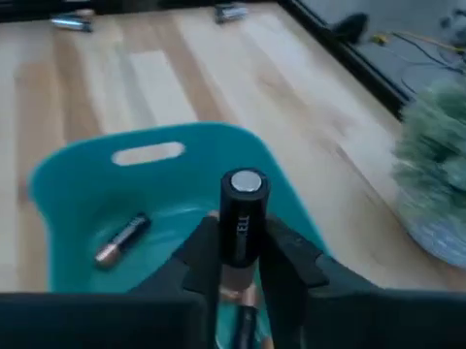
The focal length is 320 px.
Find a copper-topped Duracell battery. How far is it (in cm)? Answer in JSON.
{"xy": [109, 253], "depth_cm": 21.9}
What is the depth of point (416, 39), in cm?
236.3
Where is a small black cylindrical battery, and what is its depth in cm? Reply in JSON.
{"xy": [245, 185], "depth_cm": 8.9}
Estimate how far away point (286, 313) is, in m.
0.068
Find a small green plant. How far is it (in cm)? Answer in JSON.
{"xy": [452, 149], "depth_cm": 19.7}
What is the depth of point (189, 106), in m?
0.344
